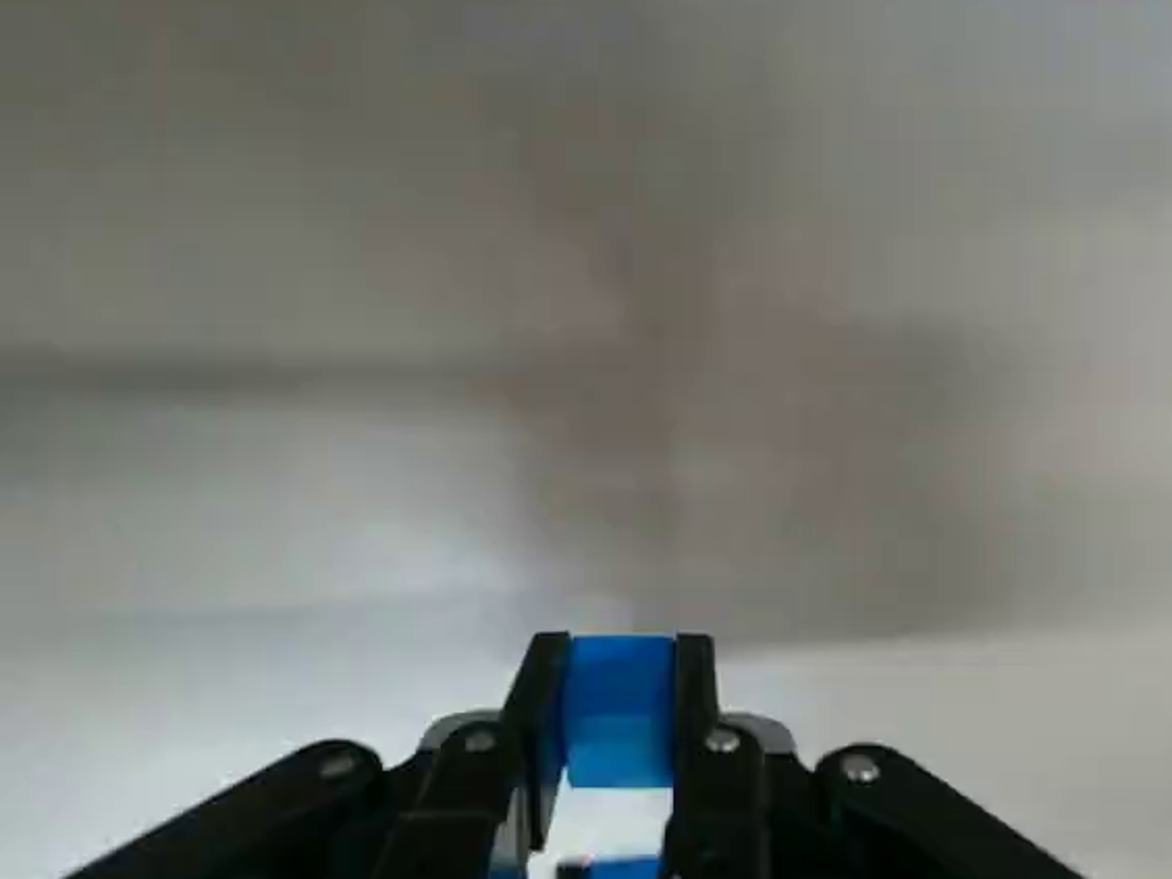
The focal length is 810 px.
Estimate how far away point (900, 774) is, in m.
0.100
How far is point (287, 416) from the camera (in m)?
0.171
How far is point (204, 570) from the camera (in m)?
0.186
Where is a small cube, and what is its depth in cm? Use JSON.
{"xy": [618, 705], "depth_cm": 13.3}
